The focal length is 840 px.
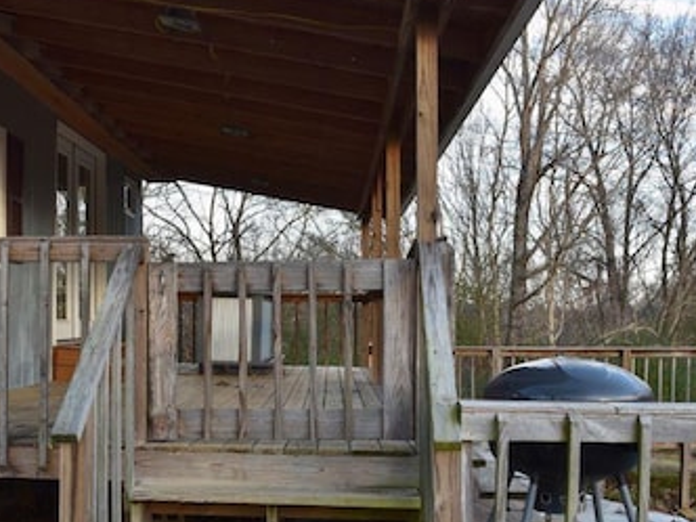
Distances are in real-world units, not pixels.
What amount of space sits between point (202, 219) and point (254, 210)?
1.45 meters

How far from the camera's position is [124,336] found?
3.94m

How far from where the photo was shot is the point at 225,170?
10.9 meters

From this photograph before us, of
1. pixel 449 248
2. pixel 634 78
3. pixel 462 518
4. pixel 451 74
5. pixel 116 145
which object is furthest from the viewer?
pixel 634 78

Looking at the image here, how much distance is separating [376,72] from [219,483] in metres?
3.16

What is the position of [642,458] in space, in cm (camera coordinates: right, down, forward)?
(94, 64, 278)

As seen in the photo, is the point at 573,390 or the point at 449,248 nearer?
the point at 573,390

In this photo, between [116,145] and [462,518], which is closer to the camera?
[462,518]

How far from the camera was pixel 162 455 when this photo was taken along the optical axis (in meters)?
3.77

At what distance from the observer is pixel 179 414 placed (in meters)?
3.98

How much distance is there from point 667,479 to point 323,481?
339 inches

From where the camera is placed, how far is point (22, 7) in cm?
538

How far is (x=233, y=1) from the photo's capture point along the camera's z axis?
4.86 m

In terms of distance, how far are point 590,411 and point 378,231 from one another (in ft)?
20.6

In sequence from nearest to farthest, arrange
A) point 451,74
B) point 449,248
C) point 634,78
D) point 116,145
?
point 449,248
point 451,74
point 116,145
point 634,78

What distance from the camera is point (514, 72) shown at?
63.0 feet

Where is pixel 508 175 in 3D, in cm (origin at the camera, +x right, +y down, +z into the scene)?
(359, -192, 1976)

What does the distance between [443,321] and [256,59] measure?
3311 mm

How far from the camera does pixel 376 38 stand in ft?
16.5

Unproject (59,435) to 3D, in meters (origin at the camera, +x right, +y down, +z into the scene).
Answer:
(-0.99, 0.60, 2.77)

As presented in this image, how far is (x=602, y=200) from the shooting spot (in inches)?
805

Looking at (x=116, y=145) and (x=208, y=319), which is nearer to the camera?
(x=208, y=319)

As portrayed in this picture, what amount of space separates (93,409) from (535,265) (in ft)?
56.4
